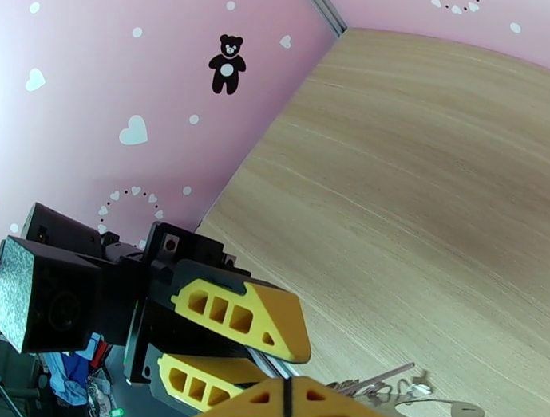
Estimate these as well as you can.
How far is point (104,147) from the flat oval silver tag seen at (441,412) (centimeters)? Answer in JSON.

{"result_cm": 76.1}

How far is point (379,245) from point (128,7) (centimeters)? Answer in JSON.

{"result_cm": 66.2}

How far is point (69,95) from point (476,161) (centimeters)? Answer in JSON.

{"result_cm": 75.0}

